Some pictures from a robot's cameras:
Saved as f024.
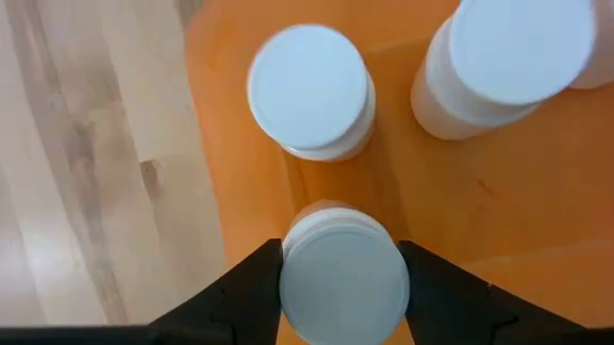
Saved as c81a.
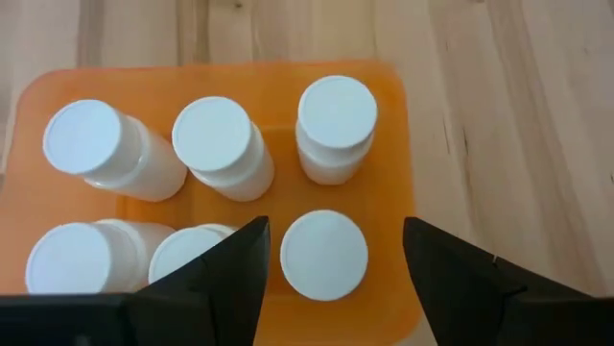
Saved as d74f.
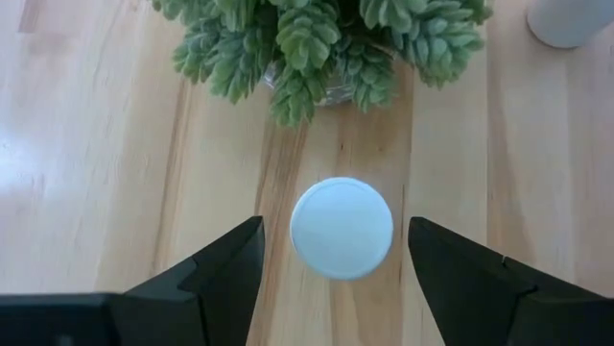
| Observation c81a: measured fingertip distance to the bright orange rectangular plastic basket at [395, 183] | 11.1 centimeters |
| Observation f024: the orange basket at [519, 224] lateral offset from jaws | 9.2 centimeters to the right |
